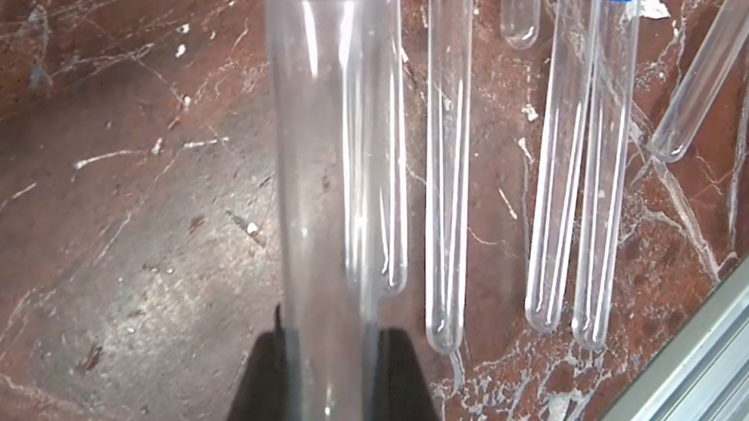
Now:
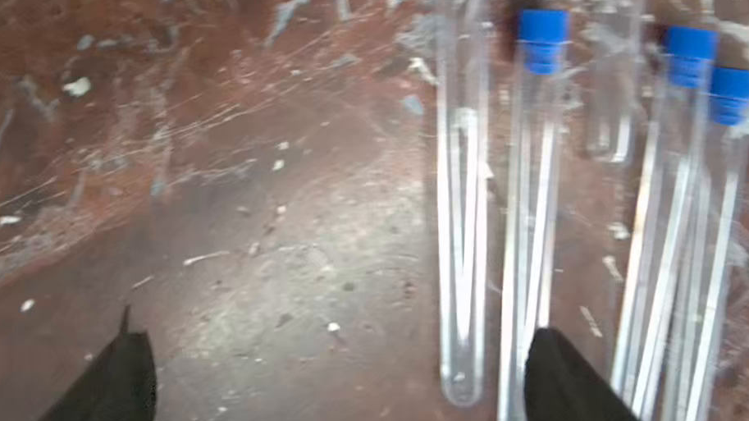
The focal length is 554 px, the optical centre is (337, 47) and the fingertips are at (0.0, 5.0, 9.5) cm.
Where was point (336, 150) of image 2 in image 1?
[246, 33]
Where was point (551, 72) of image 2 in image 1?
out of view
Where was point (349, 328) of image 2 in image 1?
[269, 228]
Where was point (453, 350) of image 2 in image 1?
[376, 243]
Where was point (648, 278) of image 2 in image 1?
[558, 159]
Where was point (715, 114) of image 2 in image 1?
out of view
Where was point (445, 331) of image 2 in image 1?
[368, 225]
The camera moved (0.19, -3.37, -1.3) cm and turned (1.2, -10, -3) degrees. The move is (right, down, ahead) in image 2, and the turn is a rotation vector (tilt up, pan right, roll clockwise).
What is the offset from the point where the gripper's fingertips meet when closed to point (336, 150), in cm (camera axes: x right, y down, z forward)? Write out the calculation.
Match in image 1: (246, 33)
Lens distortion: small
Corrected for the turn = (246, 33) rotated by (-1.2, 10, 3) degrees = (344, 43)
Parallax in y = 43 − 150 = -107 px
Pixels from centre = 43 − 47 = -4 px
Depth = (focal length × move down − pixels from centre × move ahead) ÷ parallax = (554 × (-3.37) − (-4) × (-1.3)) ÷ (-107) = (-1866.98 − 5.2) ÷ (-107) = -1872.18 ÷ (-107) = 17.5 cm
Right of the camera ≈ 0.0 cm
Down from the camera ≈ 3.1 cm
From the fingertips = (right, down, depth) − fingertips = (0.0, 3.1, 17.5) − (0.0, 5.0, 9.5) = (0.0, -1.9, 8.0) cm
Would closing now pinch that exact spot? no
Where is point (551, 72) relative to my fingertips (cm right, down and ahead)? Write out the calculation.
Match in image 1: out of view, so can't triangulate
Depth ≈ 18.8 cm
Right of the camera = (x − centre x) × depth ÷ focal length = (551 − 337) × 18.8 ÷ 554 = 7.3 cm
Down from the camera = (y − centre y) × depth ÷ focal length = (72 − 47) × 18.8 ÷ 554 = 0.8 cm
From the fingertips = (right, down, depth) − fingertips = (7.3, 0.8, 18.8) − (0.0, 5.0, 9.5) = (7.3, -4.2, 9.3) cm
Would closing now pinch that exact spot? no
